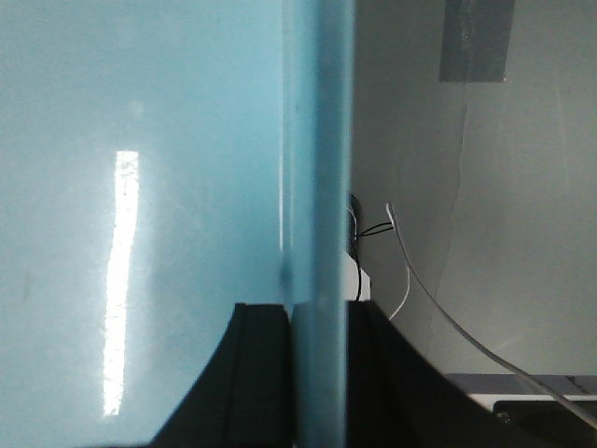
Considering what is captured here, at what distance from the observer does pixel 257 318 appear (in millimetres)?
102

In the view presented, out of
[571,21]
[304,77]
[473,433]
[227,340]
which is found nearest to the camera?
[473,433]

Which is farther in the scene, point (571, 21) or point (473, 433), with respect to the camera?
point (571, 21)

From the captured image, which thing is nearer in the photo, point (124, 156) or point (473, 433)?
point (473, 433)

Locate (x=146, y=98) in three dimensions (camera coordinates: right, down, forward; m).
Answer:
(-0.049, -0.036, 0.149)

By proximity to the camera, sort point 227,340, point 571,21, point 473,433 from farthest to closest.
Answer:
point 571,21
point 227,340
point 473,433

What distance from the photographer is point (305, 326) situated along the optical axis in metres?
0.094

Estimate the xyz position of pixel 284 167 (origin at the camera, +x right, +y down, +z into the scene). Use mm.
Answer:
(-5, -15, 163)

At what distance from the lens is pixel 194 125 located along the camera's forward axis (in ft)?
0.497

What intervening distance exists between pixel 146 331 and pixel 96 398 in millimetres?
34

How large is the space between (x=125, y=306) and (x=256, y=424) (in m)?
0.105

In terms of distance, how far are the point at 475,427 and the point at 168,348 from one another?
12.4 cm

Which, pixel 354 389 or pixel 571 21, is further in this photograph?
pixel 571 21

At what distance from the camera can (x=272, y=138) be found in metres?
0.161

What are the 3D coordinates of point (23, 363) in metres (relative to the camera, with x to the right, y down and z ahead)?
(-0.097, 0.055, 0.162)

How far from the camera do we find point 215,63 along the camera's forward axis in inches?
5.90

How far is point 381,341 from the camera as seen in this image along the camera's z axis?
3.53 inches

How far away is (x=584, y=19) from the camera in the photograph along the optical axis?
1135 mm

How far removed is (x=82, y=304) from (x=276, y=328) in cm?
9.3

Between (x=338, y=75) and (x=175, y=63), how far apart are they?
71mm

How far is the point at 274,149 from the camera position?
0.162 metres

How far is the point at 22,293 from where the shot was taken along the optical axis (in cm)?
15.6
